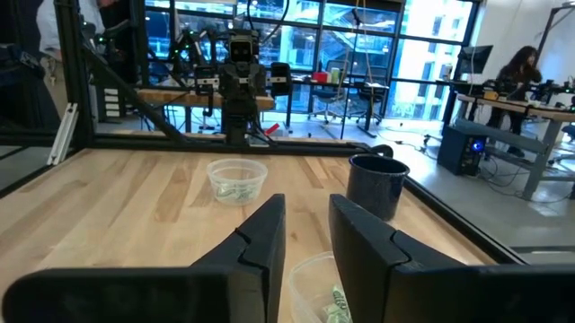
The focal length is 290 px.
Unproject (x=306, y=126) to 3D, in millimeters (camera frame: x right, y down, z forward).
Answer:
(293, -480, 4120)

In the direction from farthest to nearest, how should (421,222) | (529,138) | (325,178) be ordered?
(529,138), (325,178), (421,222)

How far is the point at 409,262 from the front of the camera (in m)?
0.060

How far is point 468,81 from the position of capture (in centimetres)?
389.7

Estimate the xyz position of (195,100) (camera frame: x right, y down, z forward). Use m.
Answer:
(-0.480, -0.315, 1.555)

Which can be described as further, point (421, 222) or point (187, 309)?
point (421, 222)

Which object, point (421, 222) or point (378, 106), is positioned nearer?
point (421, 222)

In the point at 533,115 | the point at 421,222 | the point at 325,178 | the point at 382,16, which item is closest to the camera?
the point at 421,222

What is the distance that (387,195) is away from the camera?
46.8cm

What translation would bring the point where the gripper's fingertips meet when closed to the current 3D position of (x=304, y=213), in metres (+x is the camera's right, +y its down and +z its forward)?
(0.020, 0.071, 0.381)

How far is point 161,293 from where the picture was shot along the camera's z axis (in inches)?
1.43

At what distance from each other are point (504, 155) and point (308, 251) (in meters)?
3.649

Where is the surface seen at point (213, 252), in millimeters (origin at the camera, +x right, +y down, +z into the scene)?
(-16, 21, 65)

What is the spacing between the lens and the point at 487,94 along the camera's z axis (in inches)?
126.97

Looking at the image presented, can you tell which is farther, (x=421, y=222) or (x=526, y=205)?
(x=526, y=205)

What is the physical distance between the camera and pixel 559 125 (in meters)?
2.667

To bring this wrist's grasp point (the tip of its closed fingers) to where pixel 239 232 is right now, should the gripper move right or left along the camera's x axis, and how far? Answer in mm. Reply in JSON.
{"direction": "left", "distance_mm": 22}

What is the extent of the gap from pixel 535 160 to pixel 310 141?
308.4 cm

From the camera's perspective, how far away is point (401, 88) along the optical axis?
4532 millimetres

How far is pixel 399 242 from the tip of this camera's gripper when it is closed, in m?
0.044

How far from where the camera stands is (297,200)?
0.535 m

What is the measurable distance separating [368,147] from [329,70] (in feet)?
12.136

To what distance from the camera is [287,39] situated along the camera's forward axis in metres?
4.141

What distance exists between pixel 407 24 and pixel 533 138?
242.2cm

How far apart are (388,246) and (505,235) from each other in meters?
2.711

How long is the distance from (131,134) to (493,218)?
2765mm

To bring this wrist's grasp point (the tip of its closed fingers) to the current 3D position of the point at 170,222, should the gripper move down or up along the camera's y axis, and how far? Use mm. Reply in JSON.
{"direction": "down", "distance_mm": 74}
